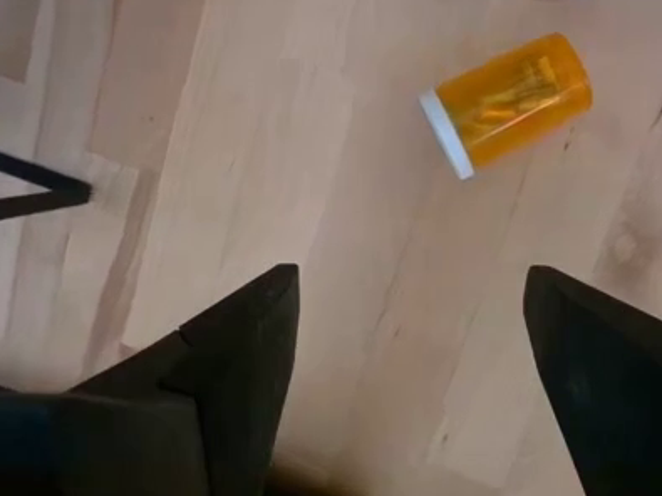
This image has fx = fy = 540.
I'm about to grab the orange bottle. How wide is it? Give it in mm. A rough figure will do.
41
What is the length of the orange bottle at its widest or tallest, whichever is longer? Give it in mm. A rough figure will do.
69
Distance of the orange bottle from the lens? Give it in mm. A rough figure will do.
236
